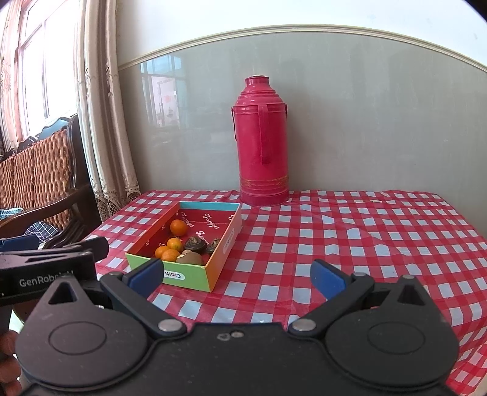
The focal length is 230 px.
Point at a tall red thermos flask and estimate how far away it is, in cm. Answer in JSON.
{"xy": [259, 113], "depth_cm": 51.0}
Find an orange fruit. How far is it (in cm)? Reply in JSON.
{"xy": [178, 227], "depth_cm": 50.5}
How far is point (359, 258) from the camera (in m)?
0.385
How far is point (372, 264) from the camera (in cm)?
36.0
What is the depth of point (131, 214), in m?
0.659
